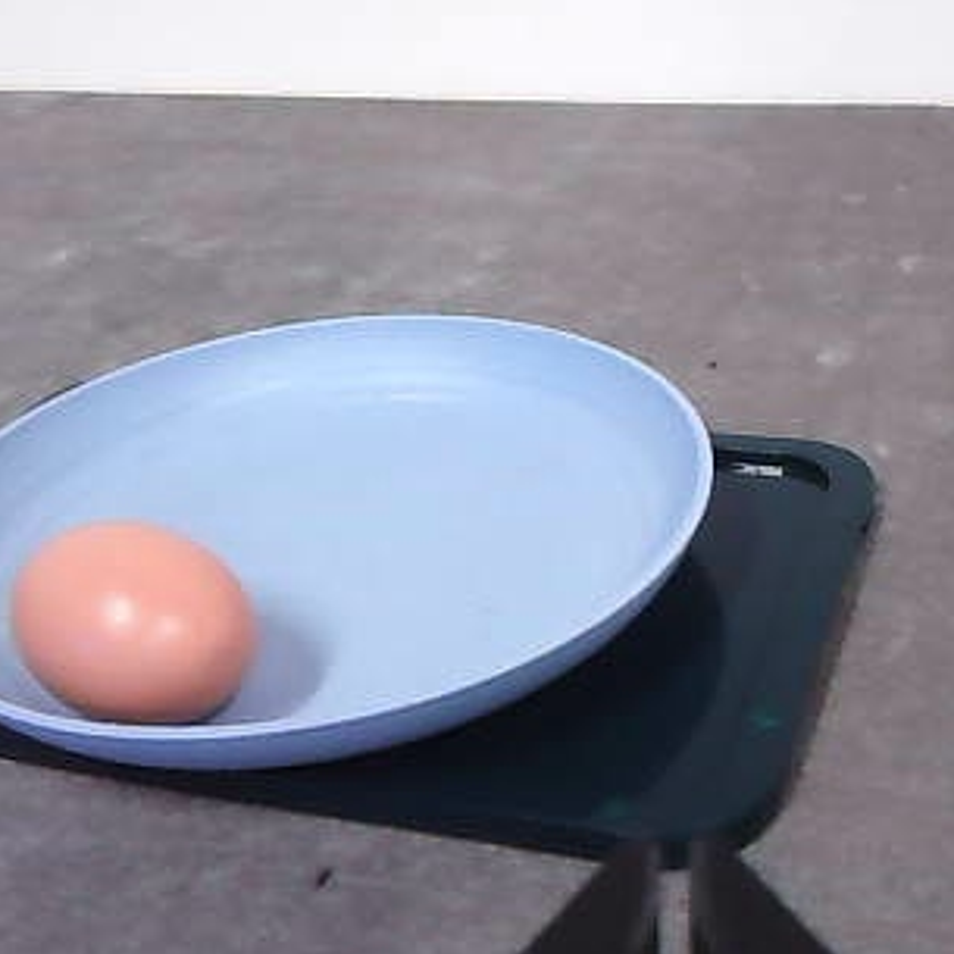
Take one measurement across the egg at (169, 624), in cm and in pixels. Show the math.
Real size ~ 5.1 cm
Endpoints: (10, 624), (258, 624)
Apparent size = 258 - 10 = 248 px
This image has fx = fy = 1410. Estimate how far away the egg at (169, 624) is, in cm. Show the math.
Distance = focal length * real size / apparent size = 1410 * 5.1 / 248 = 29.0 cm
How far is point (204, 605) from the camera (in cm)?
30.3
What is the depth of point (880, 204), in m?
0.595
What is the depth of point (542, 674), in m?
0.300
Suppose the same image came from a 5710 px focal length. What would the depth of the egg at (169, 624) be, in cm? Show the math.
Distance = focal length * real size / apparent size = 5710 * 5.1 / 248 = 117.4 cm
